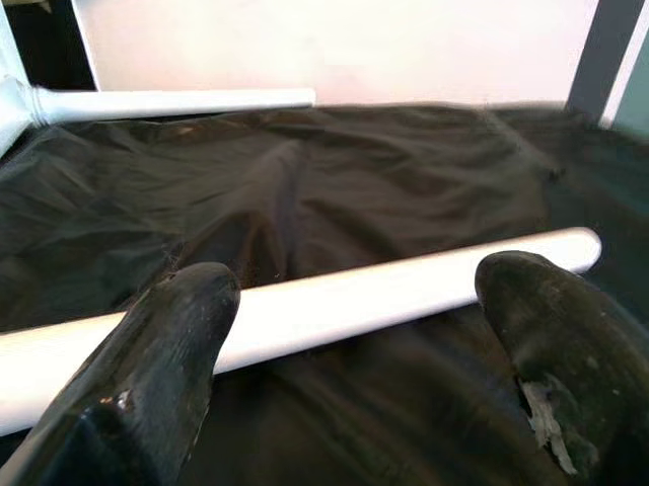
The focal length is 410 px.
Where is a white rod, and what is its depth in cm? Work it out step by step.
Pixel: (55, 106)
Edge pixels: (32, 106), (307, 106)
Size in the image = 307 - 32 = 275 px
Actual size: about 34.0 cm
Depth = focal length * actual size / size in the image = 410 * 34.0 / 275 = 50.7 cm
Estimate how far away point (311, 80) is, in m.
0.600
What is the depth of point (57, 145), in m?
0.423
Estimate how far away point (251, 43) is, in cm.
58.8
